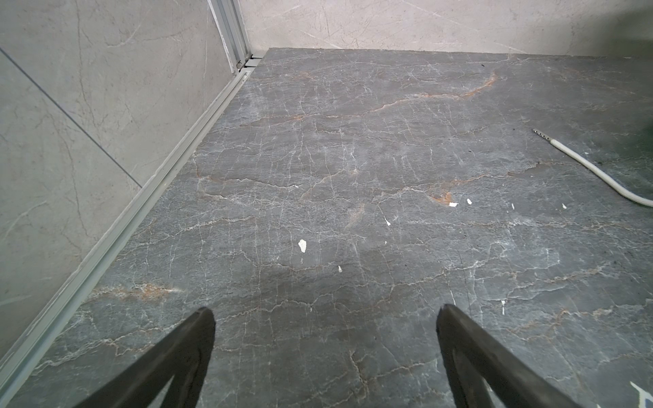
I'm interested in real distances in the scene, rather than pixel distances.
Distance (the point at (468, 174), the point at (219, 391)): 240 millimeters
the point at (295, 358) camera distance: 137 millimeters
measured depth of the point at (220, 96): 384 millimeters
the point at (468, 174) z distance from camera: 210 millimeters
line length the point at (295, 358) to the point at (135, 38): 345 millimeters
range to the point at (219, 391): 130 millimeters
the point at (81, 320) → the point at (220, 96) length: 328 millimeters
